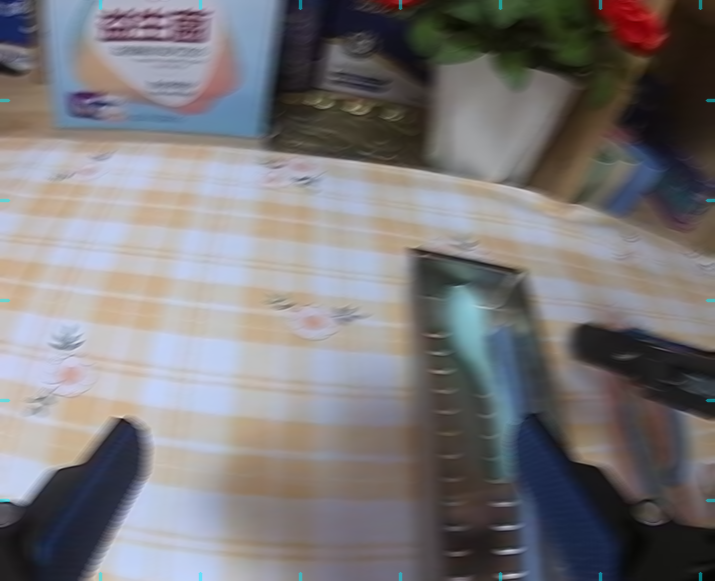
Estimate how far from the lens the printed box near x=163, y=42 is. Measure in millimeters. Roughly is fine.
Roughly 404 mm.

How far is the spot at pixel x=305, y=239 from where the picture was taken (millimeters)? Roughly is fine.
I'd say 372 mm.

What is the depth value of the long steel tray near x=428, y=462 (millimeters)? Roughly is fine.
The depth is 233 mm.

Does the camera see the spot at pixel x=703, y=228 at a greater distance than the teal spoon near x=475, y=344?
Yes

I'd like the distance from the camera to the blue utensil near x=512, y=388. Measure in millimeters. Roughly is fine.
289 mm or so.

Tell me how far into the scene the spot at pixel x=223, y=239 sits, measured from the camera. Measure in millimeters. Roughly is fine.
I'd say 349 mm.

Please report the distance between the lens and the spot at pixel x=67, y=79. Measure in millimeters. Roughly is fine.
I'd say 410 mm.

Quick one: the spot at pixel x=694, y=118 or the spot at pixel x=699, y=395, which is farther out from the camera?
The farther one is the spot at pixel x=694, y=118.

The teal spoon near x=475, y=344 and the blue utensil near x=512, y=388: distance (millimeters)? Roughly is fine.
It comes to 44 mm.

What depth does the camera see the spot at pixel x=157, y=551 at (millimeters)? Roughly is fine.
Roughly 188 mm from the viewpoint.

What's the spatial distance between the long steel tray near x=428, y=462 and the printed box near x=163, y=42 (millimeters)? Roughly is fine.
The distance is about 470 mm.

